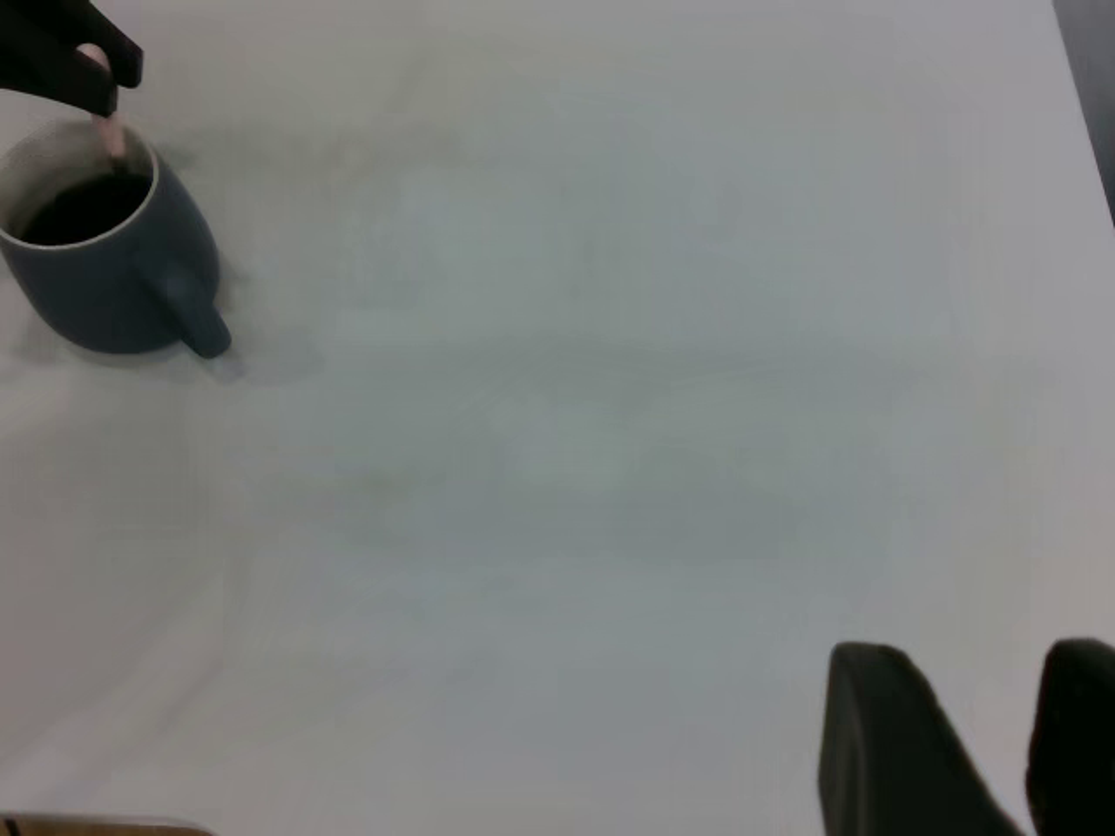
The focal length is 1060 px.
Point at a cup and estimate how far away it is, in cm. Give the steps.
Pixel: (129, 288)
Endpoints: (115, 162), (115, 352)
Apparent size = 352 - 162 = 190 px
Real size ~ 9.5 cm
Depth = focal length * real size / apparent size = 1060 * 9.5 / 190 = 53.0 cm
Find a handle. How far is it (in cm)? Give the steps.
Pixel: (176, 288)
Endpoints: (161, 264), (220, 355)
Apparent size = sqrt((220 - 161)**2 + (355 - 264)**2) = 108 px
Real size ~ 5.6 cm
Depth = focal length * real size / apparent size = 1060 * 5.6 / 108 = 55.0 cm
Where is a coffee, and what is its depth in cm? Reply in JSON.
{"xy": [94, 208], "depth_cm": 53.1}
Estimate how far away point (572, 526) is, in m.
0.51
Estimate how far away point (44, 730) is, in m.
0.46
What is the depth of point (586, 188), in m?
0.61
